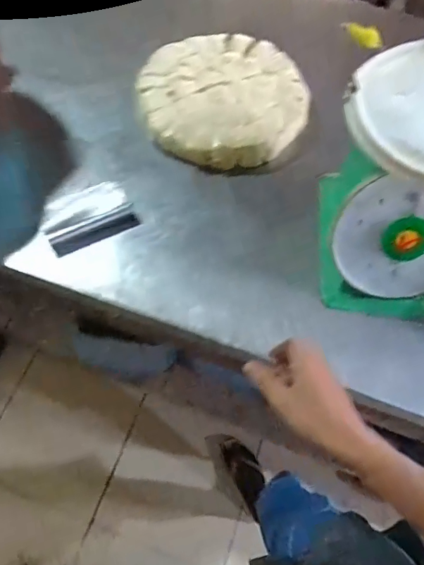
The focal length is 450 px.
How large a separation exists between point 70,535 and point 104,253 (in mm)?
951

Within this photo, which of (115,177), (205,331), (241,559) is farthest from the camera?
(241,559)

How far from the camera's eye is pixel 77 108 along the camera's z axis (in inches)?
32.21

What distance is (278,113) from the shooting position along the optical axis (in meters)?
0.795

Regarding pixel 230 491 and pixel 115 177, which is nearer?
pixel 115 177

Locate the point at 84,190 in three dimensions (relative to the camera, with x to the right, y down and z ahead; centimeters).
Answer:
(-22.1, -15.9, 77.7)

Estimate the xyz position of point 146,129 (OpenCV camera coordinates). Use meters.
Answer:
(-0.119, -0.275, 0.808)

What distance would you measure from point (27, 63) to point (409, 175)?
79.0 centimetres

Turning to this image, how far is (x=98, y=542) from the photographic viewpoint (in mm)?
1219

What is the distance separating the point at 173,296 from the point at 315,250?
0.238 m

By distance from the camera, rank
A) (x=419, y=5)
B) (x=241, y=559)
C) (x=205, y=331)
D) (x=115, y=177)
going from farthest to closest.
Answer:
(x=419, y=5) → (x=241, y=559) → (x=115, y=177) → (x=205, y=331)

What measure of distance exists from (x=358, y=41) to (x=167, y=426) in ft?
3.568

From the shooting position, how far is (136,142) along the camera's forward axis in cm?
80.6

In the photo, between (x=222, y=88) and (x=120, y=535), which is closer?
(x=222, y=88)

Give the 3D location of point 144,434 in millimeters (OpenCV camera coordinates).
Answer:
(-199, 448, 1323)

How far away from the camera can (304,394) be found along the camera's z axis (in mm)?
467

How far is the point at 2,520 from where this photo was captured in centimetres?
125.2

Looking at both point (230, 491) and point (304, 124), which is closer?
point (304, 124)

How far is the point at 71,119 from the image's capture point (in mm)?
811

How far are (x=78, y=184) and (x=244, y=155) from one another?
0.293 meters

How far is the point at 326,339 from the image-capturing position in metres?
0.686

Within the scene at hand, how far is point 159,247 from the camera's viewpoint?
724mm

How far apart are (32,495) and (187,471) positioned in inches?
17.50
